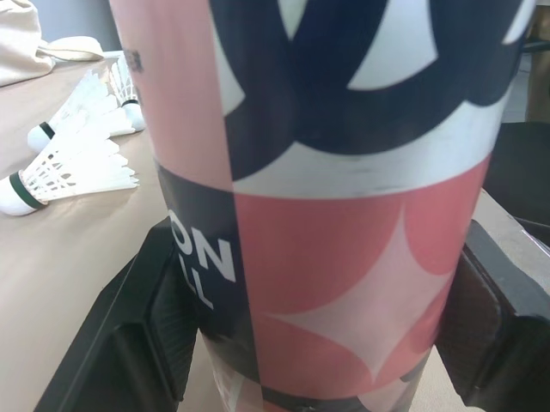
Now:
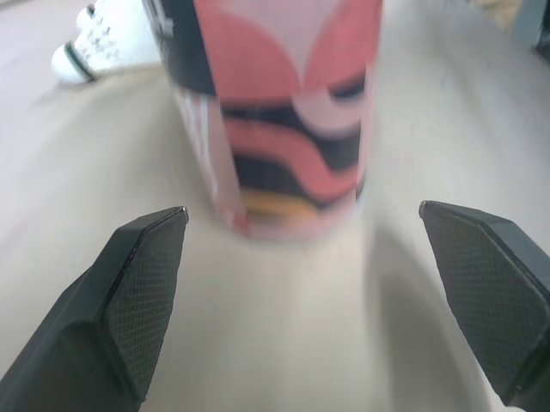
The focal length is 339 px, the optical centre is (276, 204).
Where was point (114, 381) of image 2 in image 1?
on the gripper
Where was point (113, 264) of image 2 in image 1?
on the gripper
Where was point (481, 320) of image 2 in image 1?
on the gripper
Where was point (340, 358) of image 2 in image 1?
out of view
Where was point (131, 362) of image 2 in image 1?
on the gripper
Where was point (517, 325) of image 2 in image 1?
on the gripper
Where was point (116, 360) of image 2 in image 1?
on the gripper
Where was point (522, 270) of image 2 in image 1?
on the gripper
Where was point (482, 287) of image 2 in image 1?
on the gripper
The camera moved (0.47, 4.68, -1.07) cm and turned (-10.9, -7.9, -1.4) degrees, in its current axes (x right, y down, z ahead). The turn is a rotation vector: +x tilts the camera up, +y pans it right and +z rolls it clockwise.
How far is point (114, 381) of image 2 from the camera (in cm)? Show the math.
Match in image 1: it moves with the camera, so can't triangulate
Depth ≈ 6.2 cm
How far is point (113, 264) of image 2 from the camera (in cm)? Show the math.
Match in image 1: it moves with the camera, so can't triangulate
Depth ≈ 6.5 cm
